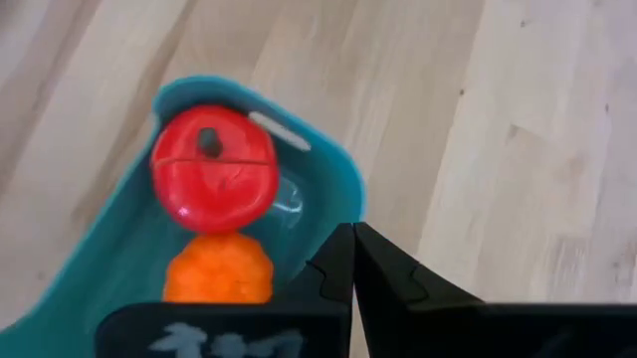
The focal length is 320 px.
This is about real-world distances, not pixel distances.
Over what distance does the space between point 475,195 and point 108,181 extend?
0.248m

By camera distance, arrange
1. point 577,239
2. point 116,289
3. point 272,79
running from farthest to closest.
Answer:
point 577,239 > point 272,79 > point 116,289

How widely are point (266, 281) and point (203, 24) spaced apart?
6.62 inches

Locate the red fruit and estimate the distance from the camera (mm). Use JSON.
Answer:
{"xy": [212, 178], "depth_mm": 156}

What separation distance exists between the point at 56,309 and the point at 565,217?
34.9 centimetres

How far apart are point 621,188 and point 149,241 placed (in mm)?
377

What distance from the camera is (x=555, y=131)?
266 millimetres

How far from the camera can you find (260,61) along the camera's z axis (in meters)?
0.214

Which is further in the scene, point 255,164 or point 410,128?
point 410,128

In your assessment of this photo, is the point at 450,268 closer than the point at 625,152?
Yes

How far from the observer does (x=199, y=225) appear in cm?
15.6

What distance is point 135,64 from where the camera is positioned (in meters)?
0.198

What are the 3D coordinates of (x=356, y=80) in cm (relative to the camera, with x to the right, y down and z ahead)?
(2.7, -7.1, 22.9)

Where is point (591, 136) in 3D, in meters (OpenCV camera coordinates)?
(0.237, -0.037, 0.276)

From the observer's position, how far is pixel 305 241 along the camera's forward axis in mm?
200

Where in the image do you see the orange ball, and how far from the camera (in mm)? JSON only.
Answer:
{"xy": [220, 270], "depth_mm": 167}

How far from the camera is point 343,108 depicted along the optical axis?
22.4 cm

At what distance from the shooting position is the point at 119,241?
17.7cm

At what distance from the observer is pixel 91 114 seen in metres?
0.190
